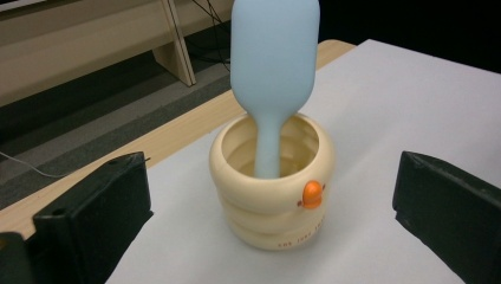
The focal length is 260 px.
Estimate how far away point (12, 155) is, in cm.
142.5
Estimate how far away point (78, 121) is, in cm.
160.6
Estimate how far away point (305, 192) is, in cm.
17.9
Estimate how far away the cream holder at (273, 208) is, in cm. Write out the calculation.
Physical span ≈ 8.8 cm
Edges: (214, 181), (330, 181)
Apparent span = 330 - 214 = 116 px
Distance from the camera = focal length · physical span / apparent span = 260 · 8.8 / 116 = 19.7 cm
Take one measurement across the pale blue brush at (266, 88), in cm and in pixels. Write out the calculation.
Physical span ≈ 6.5 cm
Edges: (233, 87), (311, 90)
Apparent span = √((311 - 233)² + (90 - 87)²) = 78 px
